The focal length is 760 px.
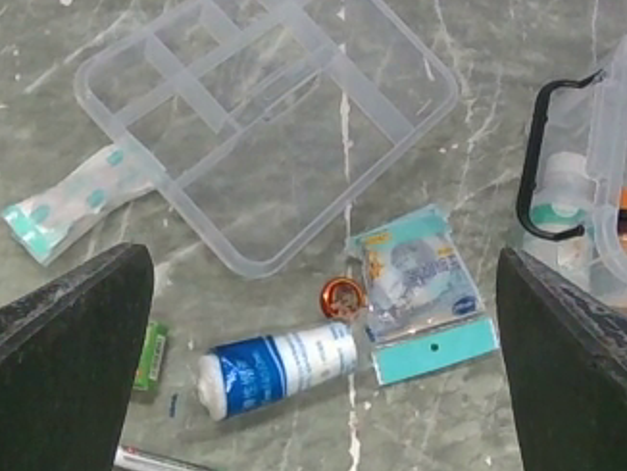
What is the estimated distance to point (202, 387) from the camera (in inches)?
15.28

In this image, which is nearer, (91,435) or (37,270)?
(91,435)

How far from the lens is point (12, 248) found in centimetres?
40.5

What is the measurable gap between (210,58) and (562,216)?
0.240 metres

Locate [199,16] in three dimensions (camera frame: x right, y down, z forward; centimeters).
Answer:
(-7.2, -13.8, 46.9)

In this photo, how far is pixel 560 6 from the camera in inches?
22.69

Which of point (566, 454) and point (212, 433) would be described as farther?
point (212, 433)

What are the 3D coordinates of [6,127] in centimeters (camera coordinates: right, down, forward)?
(-17.0, -6.0, 42.1)

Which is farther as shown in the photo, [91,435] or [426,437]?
[426,437]

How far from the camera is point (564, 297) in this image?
0.113 meters

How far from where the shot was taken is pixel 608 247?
0.393 m

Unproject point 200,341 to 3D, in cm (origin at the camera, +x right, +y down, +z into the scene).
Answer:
(-6.1, 5.7, 41.9)

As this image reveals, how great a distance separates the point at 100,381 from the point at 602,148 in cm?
33.2

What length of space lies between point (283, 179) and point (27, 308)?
35.5 cm

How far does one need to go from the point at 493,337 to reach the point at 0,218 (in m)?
0.288

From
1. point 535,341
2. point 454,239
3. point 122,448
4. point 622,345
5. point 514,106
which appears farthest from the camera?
point 514,106

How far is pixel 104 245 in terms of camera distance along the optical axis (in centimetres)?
41.9

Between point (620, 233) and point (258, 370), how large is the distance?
25.0 centimetres

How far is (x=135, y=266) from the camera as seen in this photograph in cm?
14.6

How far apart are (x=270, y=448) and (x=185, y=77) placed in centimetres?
22.2

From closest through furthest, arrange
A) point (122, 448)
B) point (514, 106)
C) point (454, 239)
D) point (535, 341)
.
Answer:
point (535, 341), point (122, 448), point (454, 239), point (514, 106)

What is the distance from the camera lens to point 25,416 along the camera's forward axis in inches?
3.88

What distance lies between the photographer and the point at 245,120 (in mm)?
464
